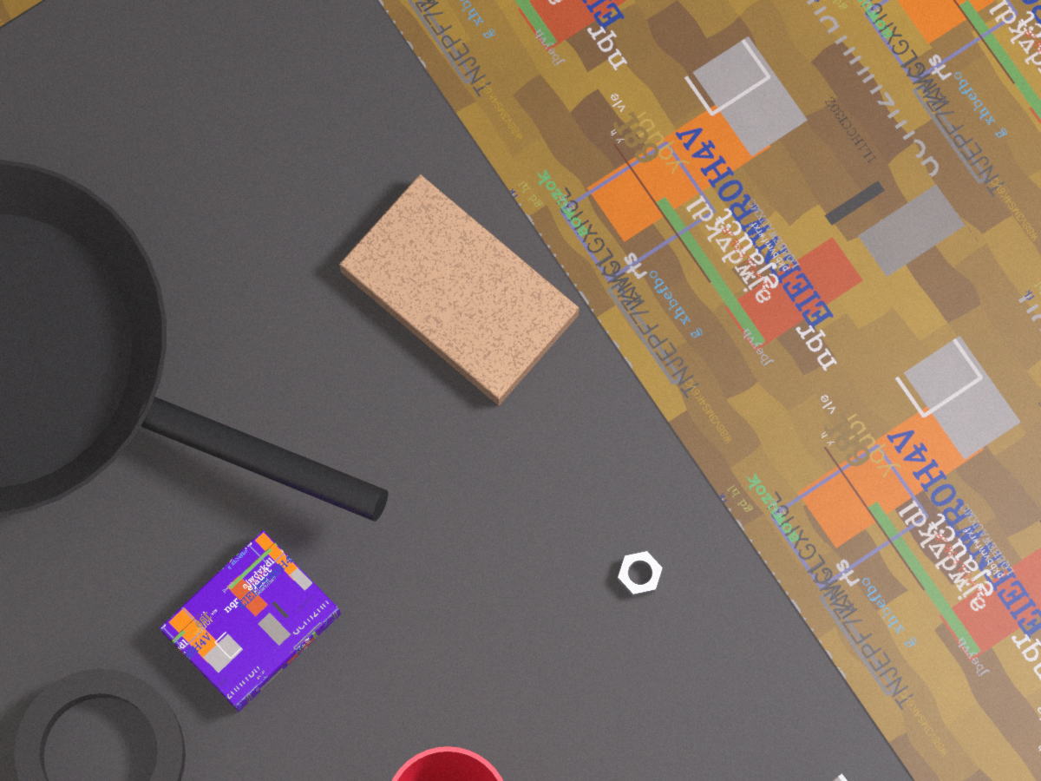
[INFO] the box at x=250, y=620 measured width: 9 cm
